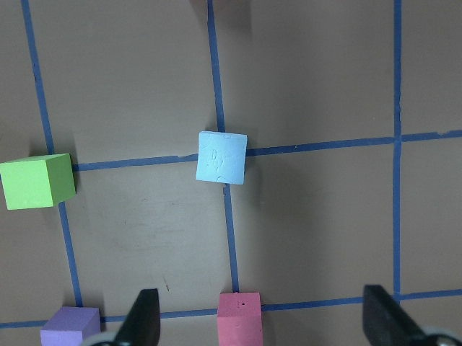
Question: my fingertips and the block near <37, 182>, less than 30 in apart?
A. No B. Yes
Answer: B

